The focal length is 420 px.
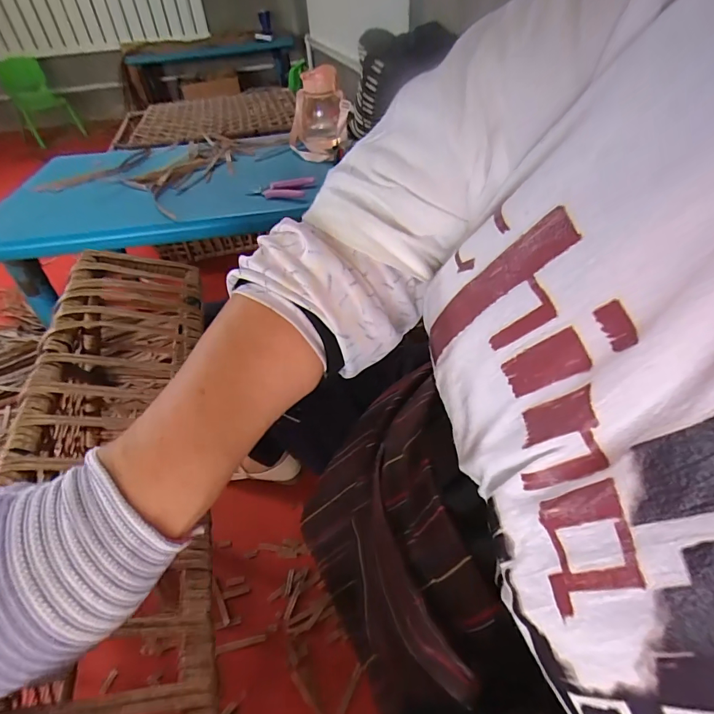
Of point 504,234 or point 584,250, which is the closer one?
point 584,250

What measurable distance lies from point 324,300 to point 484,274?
0.270 ft

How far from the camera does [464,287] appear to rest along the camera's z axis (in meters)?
0.212

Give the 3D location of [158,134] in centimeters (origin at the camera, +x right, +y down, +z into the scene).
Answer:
(-63.8, -71.6, 135.3)

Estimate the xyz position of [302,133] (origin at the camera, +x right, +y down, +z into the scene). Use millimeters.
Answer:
(-131, -538, 1010)

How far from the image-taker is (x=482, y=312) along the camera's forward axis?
198mm

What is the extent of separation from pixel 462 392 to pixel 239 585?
2.568ft

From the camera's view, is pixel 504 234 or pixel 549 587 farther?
pixel 504 234

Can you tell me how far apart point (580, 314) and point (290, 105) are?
147.6 cm

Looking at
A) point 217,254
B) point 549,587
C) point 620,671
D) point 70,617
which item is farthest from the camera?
point 217,254

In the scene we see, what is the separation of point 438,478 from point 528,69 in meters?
0.229

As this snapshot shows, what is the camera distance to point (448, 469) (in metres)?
0.271

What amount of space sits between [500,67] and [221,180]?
0.889 meters

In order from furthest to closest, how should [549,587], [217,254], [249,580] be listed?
[217,254]
[249,580]
[549,587]

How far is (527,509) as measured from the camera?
17.7cm

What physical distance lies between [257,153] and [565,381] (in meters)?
1.075

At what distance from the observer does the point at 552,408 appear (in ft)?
0.579

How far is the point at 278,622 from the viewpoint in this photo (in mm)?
763

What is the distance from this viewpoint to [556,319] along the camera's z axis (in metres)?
0.172

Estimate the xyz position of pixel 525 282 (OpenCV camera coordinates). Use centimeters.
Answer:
(7.2, -3.2, 18.0)

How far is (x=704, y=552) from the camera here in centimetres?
12.6

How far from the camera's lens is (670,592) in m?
0.128

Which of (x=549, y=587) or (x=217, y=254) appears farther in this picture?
(x=217, y=254)
